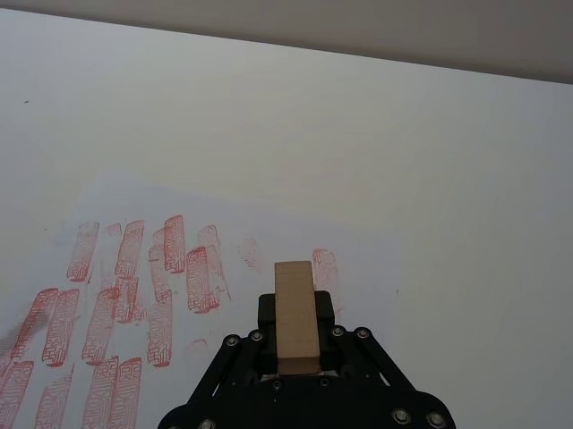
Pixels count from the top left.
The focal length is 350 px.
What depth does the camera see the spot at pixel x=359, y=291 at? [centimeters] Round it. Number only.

18

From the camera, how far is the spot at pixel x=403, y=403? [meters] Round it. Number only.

0.11

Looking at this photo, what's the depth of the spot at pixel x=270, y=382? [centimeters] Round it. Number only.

12

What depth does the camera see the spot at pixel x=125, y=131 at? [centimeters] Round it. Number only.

26

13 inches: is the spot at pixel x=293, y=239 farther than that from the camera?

No

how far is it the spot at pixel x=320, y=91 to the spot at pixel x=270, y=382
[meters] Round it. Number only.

0.22

